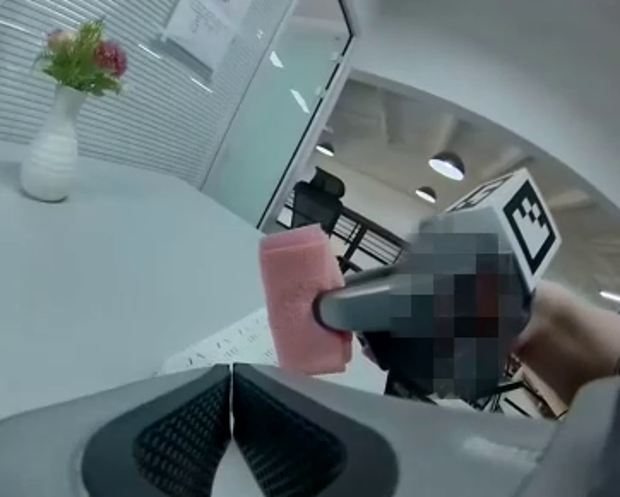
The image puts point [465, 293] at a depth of 0.175 m.
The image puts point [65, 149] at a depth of 0.288 m.
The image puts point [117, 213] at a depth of 0.415 m.
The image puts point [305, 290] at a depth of 0.173 m.
